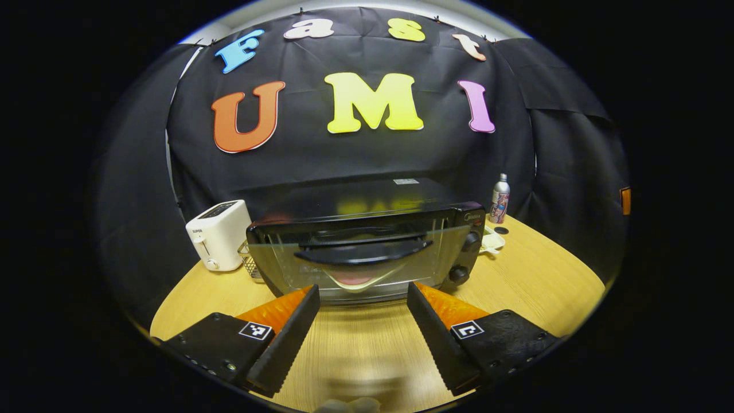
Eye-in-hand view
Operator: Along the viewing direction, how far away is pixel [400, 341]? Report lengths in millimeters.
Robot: 196 mm
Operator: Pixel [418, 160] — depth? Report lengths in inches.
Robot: 22.9 in
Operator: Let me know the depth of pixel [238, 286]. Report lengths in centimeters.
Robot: 30.2 cm
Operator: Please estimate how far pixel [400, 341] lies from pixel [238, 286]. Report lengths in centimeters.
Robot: 34.9 cm
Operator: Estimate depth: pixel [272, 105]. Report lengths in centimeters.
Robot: 46.4 cm
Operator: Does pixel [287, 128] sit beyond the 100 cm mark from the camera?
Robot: No
